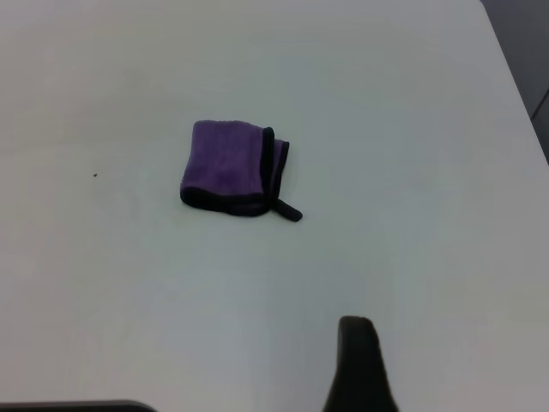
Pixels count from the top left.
Is the separation between the spot at x=500, y=305 and the camera under 13in?
No

depth of the rag at pixel x=232, y=167
Use inches.
Roughly 22.5in

What depth would a depth sensor at the camera report for the spot at x=466, y=264 (inches)?
Roughly 21.2in

farther from camera: the spot at x=81, y=210 than the spot at x=297, y=68?
No

How far away does the spot at x=335, y=198 sit from the point where this was shot (inches)?
Roughly 22.9in

How far away from the viewer does the spot at x=212, y=275 sit (inches)?
Roughly 20.9in

